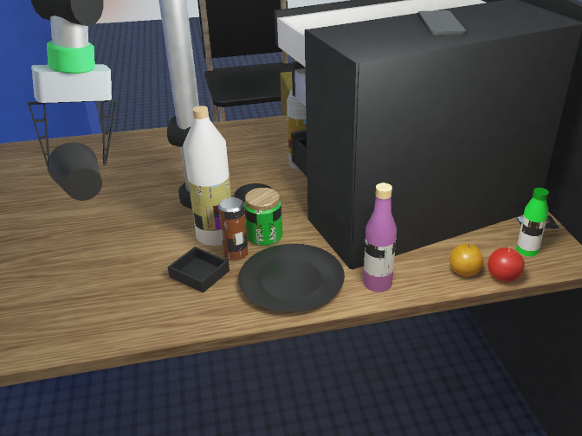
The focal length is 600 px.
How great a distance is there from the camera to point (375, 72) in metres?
1.048

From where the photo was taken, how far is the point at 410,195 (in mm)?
1238

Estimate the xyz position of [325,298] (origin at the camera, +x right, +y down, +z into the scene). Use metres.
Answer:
(0.068, 0.158, 1.191)

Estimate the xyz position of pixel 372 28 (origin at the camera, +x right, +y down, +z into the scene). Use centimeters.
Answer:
(16.2, -37.6, 118.9)

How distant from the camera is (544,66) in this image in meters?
1.206

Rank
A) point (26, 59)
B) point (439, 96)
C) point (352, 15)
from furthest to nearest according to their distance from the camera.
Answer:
point (26, 59) > point (352, 15) > point (439, 96)

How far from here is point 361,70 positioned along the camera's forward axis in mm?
1035

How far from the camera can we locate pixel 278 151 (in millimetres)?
1729

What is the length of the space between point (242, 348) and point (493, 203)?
107.0 cm

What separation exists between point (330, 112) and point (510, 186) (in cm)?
48.1

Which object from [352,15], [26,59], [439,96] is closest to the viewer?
[439,96]

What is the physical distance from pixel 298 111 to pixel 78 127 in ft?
2.820

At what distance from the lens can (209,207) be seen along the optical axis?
1310 millimetres

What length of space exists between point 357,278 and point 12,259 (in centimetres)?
74.9

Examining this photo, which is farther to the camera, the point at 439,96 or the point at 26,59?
the point at 26,59

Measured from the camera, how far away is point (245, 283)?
1237 mm

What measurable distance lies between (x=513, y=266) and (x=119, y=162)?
3.550ft

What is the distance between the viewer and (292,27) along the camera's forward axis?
4.203 ft

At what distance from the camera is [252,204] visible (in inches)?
51.32

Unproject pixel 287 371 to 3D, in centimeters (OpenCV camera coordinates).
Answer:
(-0.9, 50.5, 199.0)

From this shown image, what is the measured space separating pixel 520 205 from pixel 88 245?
999 millimetres
